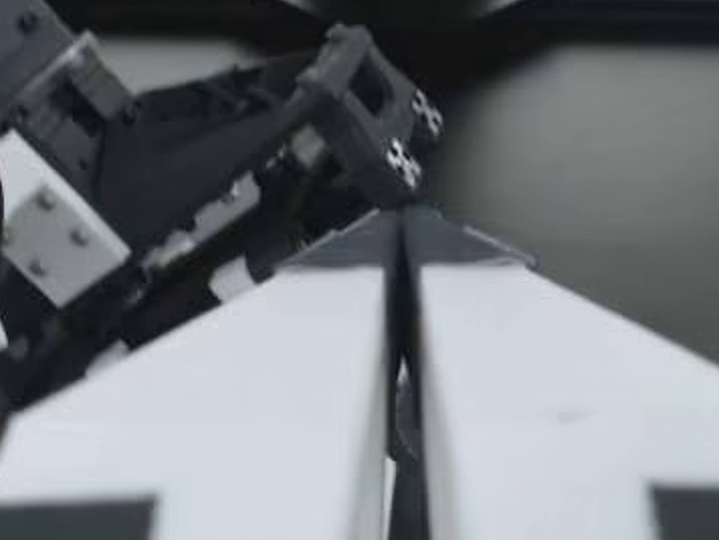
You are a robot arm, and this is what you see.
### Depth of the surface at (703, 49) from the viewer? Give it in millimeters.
~720 millimeters

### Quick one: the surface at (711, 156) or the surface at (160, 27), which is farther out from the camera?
The surface at (160, 27)

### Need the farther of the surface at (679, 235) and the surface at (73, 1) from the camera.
The surface at (73, 1)

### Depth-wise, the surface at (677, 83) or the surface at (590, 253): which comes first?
The surface at (590, 253)

